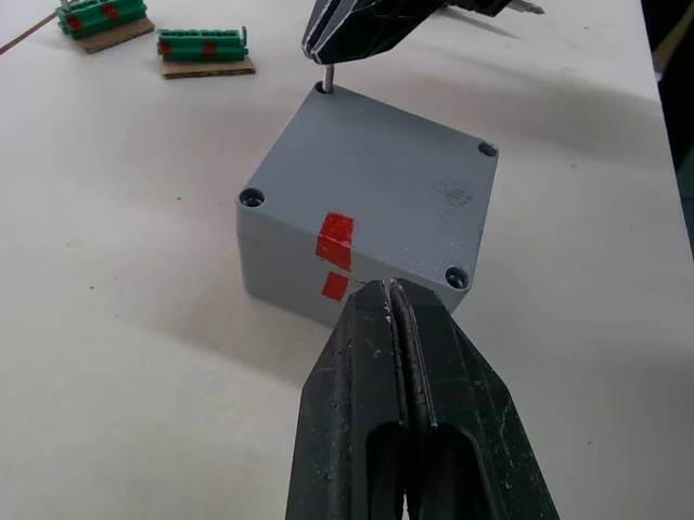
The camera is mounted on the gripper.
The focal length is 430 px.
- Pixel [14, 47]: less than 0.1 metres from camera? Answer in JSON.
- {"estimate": false}
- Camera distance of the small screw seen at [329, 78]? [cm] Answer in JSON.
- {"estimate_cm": 16.1}
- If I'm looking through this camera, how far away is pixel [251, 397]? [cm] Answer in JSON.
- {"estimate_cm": 15.3}
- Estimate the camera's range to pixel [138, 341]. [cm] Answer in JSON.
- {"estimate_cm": 15.7}
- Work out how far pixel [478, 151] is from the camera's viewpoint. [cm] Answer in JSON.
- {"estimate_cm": 16.1}
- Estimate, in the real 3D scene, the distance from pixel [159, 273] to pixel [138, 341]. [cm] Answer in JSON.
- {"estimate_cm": 2.9}
